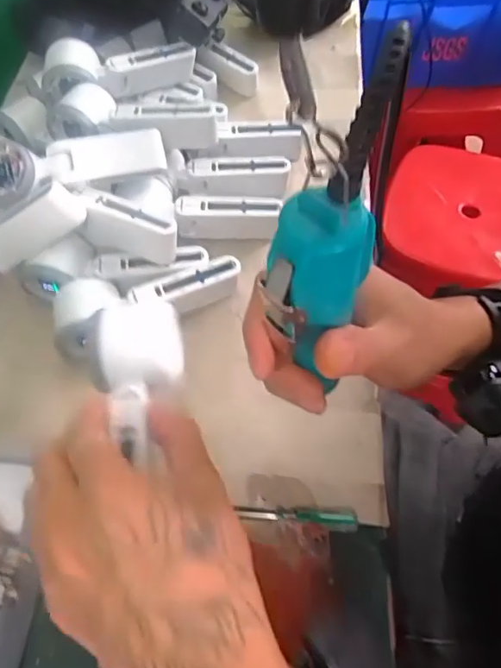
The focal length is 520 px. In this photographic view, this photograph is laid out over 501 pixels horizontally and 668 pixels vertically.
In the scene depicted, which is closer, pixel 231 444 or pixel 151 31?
pixel 231 444

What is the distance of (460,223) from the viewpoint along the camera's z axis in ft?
2.761

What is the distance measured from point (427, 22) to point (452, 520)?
2.542ft

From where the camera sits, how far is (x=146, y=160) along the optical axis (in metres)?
0.436

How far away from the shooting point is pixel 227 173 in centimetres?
48.6

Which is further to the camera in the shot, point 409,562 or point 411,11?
point 411,11

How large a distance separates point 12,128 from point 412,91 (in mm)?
748

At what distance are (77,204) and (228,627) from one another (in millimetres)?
321

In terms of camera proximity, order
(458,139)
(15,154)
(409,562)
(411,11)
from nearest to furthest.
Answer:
(15,154)
(409,562)
(411,11)
(458,139)

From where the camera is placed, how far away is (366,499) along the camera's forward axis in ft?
1.346

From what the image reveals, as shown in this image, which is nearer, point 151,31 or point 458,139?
point 151,31

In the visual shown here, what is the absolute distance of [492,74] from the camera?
95.4cm

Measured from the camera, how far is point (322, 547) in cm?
36.2

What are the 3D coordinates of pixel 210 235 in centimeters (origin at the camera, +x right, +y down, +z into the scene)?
(-4.0, -9.8, 49.2)

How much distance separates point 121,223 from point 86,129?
10.9 centimetres

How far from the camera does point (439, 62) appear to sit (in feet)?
2.999

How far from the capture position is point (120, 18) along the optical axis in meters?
0.691

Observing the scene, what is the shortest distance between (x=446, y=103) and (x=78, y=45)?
74.4cm

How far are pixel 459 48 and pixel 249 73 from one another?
0.561 meters

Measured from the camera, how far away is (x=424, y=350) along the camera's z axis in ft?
0.955

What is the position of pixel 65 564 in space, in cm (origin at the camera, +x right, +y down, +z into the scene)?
(-8.0, 9.6, 22.9)

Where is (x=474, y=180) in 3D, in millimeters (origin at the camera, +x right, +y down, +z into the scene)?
(370, -261, 875)

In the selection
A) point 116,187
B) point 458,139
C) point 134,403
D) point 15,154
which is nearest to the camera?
point 134,403
